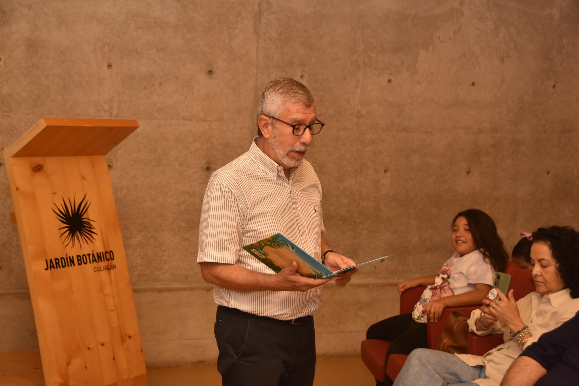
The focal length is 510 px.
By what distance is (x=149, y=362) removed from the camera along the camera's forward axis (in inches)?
148

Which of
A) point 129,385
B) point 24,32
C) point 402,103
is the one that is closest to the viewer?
point 129,385

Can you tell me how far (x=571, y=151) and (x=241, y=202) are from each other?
11.9 feet

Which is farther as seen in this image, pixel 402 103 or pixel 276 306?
pixel 402 103

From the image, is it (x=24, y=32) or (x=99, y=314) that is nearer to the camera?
(x=99, y=314)

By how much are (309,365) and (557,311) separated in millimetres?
1154

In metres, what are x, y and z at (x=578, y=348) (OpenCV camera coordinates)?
(1.07, 0.57, 1.87)

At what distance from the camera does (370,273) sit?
413cm

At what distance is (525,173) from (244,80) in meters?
2.47

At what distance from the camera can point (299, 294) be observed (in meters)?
1.89

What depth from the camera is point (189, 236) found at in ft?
12.4

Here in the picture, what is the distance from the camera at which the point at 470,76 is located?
408cm

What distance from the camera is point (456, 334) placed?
271 cm

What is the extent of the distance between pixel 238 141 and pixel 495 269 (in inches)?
77.1

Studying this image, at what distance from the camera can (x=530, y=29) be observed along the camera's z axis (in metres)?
4.11

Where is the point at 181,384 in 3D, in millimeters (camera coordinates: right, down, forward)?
(-751, 1335, 3523)

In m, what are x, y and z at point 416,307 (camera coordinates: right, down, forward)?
(0.79, 0.72, 3.17)

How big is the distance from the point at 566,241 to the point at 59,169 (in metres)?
2.41

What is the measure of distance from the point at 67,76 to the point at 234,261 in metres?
2.38

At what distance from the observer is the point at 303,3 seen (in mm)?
3754

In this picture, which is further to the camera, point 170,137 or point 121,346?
point 170,137

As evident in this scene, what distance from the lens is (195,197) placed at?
3754 millimetres

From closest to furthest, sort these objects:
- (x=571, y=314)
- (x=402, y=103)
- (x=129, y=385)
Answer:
(x=571, y=314), (x=129, y=385), (x=402, y=103)
